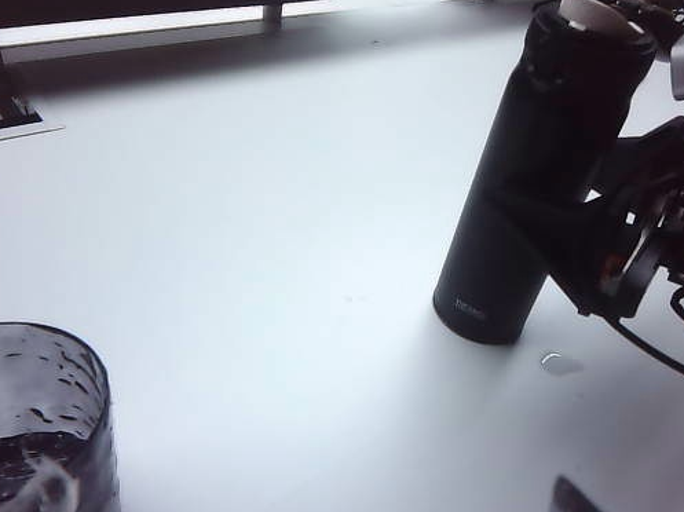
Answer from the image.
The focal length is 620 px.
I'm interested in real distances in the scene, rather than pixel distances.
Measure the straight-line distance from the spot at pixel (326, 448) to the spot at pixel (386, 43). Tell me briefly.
About 561 millimeters.

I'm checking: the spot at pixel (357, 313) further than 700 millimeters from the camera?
No.

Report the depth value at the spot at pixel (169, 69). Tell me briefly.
About 619 millimeters from the camera.

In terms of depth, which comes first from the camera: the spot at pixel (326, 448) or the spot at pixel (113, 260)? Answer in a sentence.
The spot at pixel (326, 448) is nearer.

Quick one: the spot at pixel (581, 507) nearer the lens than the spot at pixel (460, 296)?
Yes.

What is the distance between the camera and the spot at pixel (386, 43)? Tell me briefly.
Looks like 757 millimeters.

